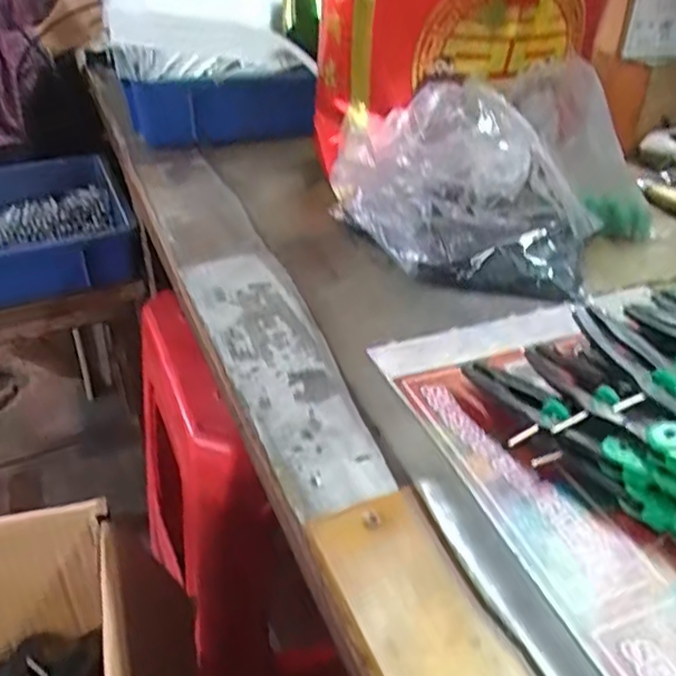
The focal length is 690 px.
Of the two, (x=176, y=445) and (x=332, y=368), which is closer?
(x=332, y=368)

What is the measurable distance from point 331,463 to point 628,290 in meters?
0.286

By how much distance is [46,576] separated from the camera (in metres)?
0.552

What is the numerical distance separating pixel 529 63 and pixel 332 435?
0.369 m

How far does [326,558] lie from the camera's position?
0.321m

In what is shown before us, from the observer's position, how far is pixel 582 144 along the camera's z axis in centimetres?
50.8

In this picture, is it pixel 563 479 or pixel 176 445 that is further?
pixel 176 445

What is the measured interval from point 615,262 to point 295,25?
428 mm

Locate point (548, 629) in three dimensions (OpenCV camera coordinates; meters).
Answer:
(0.087, 0.121, 0.287)

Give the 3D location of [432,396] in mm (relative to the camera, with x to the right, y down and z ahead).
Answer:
(57, 35, 415)

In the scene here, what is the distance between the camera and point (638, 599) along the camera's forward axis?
0.999ft

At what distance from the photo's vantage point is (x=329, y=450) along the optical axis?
381 mm

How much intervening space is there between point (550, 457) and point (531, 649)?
0.108 meters

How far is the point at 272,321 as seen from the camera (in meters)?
0.486

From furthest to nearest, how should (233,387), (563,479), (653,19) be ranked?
(653,19)
(233,387)
(563,479)

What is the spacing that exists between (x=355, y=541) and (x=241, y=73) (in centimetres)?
58.4

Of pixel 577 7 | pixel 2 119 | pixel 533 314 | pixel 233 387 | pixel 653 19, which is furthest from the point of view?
pixel 2 119

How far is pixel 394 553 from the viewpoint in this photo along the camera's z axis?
318 millimetres

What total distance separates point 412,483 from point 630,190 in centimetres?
34.4

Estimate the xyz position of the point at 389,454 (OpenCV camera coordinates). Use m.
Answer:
(0.028, 0.063, 0.373)

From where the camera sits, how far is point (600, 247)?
586 mm

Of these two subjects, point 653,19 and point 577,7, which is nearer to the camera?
point 577,7

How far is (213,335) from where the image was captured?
18.51 inches
